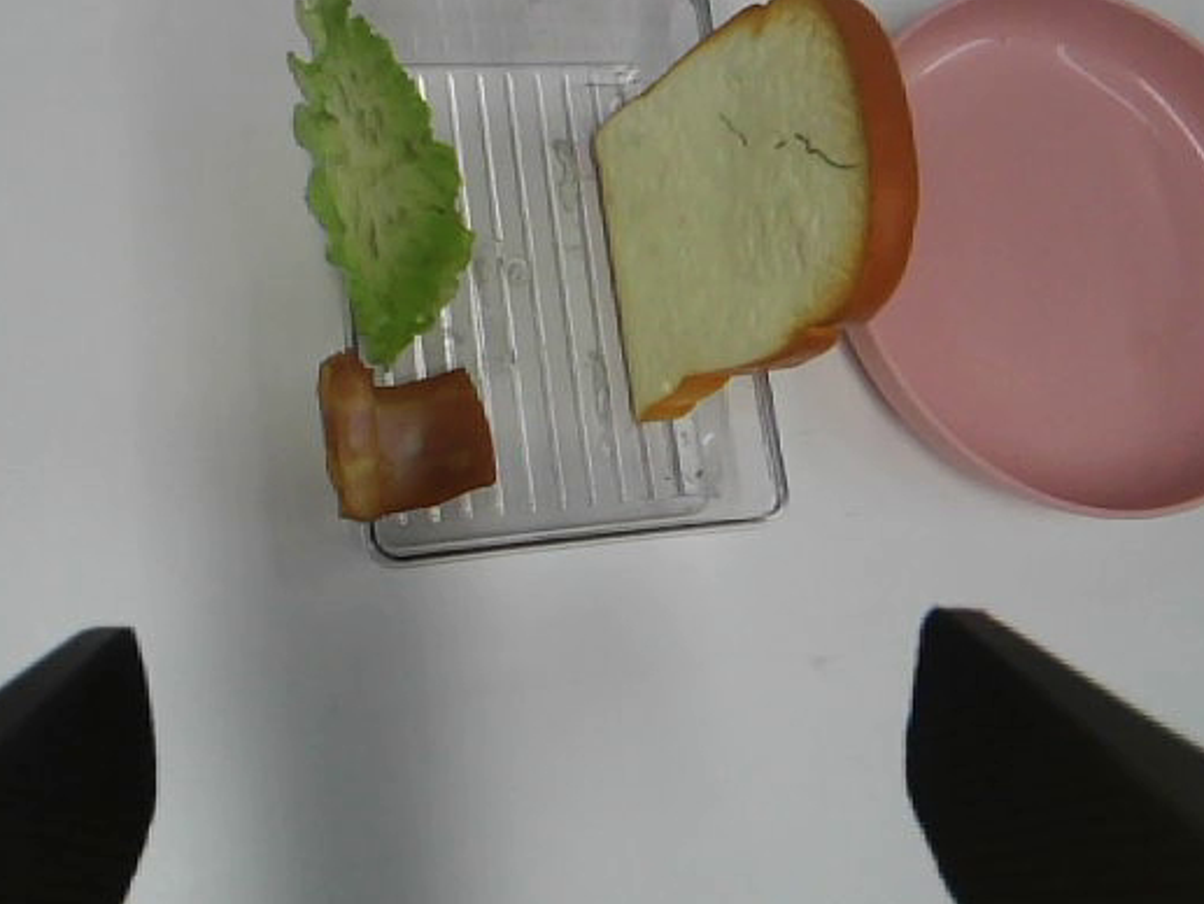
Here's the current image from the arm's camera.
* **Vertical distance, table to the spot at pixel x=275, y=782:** 0.0 in.
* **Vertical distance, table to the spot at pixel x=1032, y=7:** 1.0 in.
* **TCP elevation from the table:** 10.2 in.
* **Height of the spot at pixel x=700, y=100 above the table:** 2.9 in.
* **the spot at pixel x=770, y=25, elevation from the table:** 4.3 in.
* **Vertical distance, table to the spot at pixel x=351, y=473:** 3.5 in.
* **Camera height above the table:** 14.9 in.
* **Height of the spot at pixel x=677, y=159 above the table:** 2.2 in.
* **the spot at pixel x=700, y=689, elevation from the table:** 0.0 in.
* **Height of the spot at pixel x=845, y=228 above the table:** 4.9 in.
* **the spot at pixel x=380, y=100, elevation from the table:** 1.1 in.
